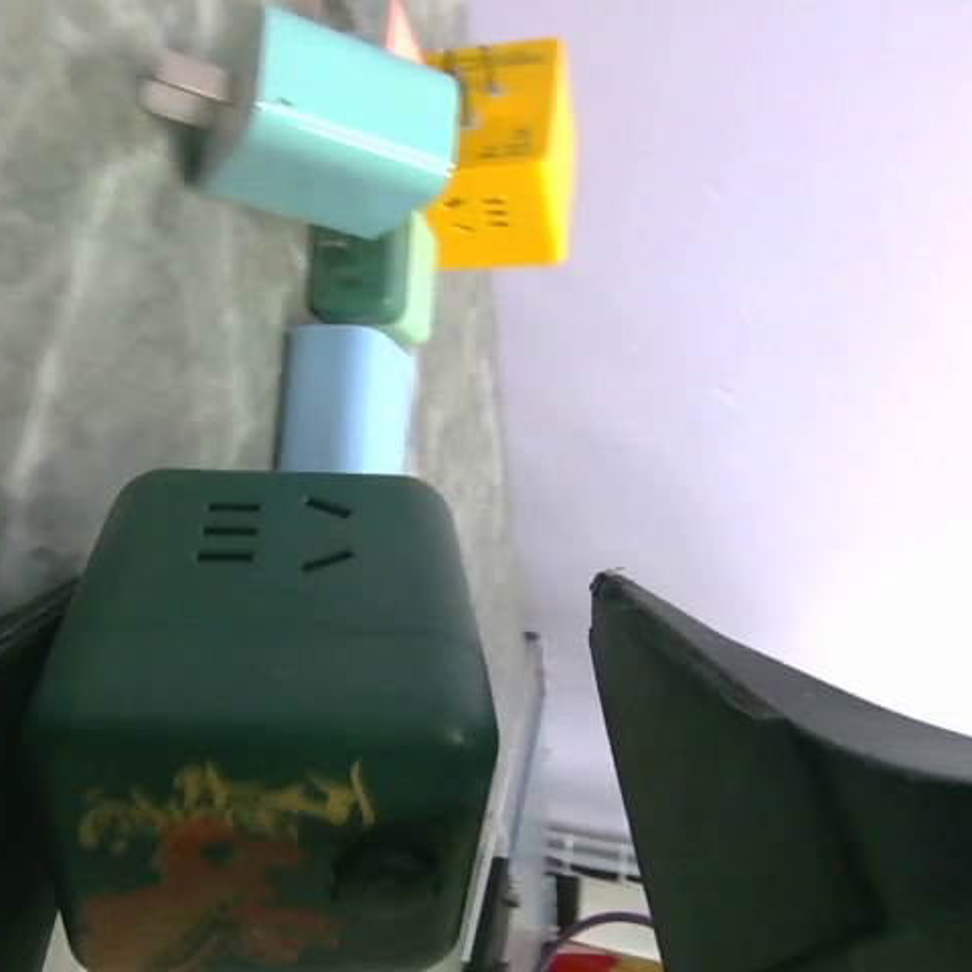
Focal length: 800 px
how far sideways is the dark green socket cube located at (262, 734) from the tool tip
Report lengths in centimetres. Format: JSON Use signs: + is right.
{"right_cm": -0.7}
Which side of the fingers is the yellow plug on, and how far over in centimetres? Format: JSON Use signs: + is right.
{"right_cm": 4.4}
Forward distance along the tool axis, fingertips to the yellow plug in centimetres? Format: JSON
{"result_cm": 18.3}
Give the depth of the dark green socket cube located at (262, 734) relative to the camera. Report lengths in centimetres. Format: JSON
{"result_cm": 8.2}
